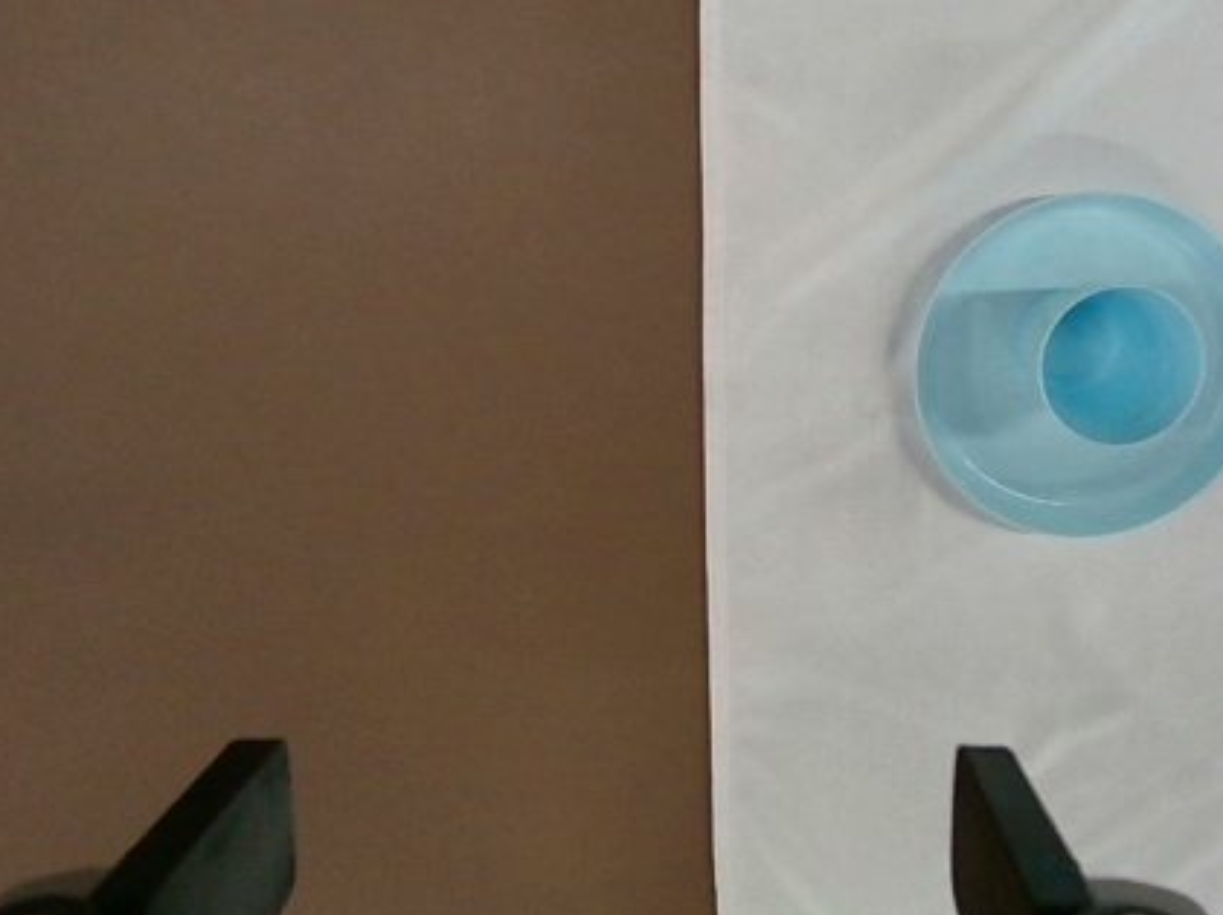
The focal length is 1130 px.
In camera coordinates, the cup near (x=1119, y=364) has a depth of 59.0 cm.
The cup near (x=1119, y=364) is roughly 7.8 cm across.
The plate near (x=1207, y=437) is at a depth of 60.3 cm.
The estimated distance from the plate near (x=1207, y=437) to the cup near (x=1119, y=364) is 6.6 cm.
